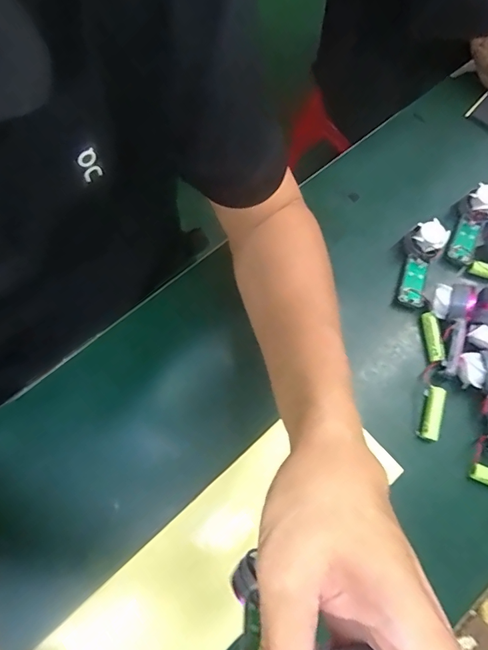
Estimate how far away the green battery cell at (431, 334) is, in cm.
43.4
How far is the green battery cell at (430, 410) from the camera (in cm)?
40.9
